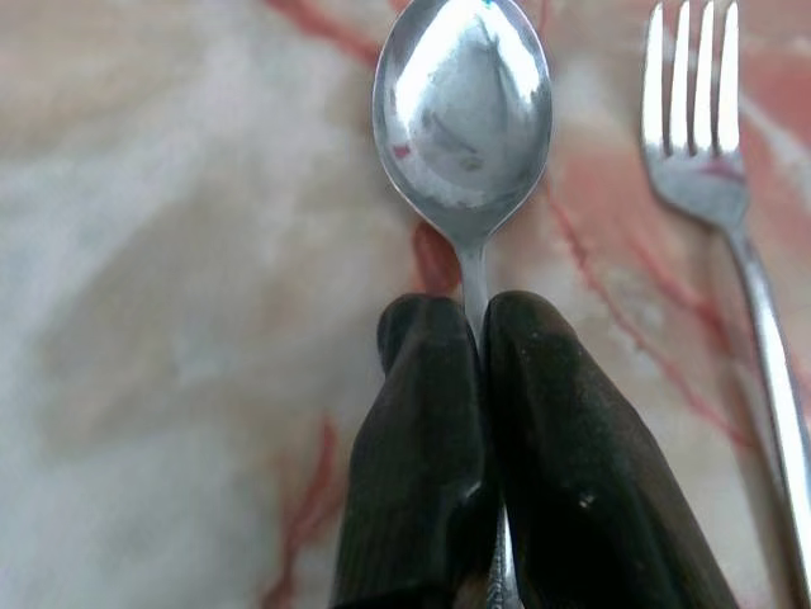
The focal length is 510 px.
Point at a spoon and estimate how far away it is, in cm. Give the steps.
Location: (463, 102)
Edges: (388, 177), (539, 177)
Span in the image = 539 − 388 = 151 px
Physical span ≈ 3.3 cm
Depth = focal length × physical span / span in the image = 510 × 3.3 / 151 = 11.1 cm
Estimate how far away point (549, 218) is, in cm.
11.9
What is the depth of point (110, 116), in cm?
11.0
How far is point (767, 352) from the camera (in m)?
0.103
